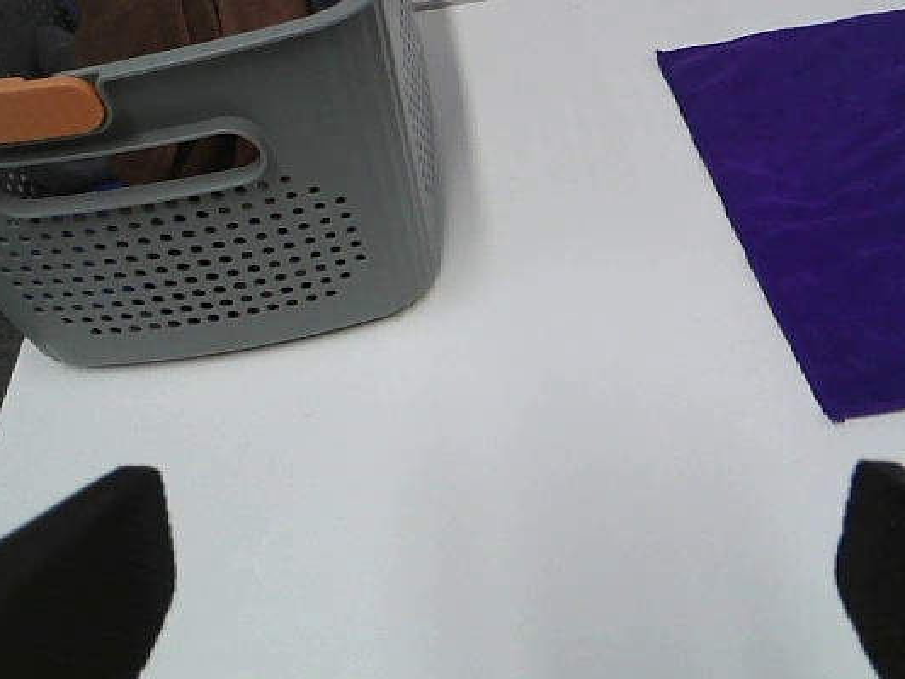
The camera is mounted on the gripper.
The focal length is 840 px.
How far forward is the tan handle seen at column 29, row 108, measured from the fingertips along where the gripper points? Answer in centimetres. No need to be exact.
Ignoring sideways offset, the tan handle seen at column 29, row 108 is ahead of the fingertips along the gripper's pointing direction by 22 centimetres.
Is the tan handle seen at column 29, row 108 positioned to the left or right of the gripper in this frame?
The lateral correction needed for the tan handle seen at column 29, row 108 is to the left.
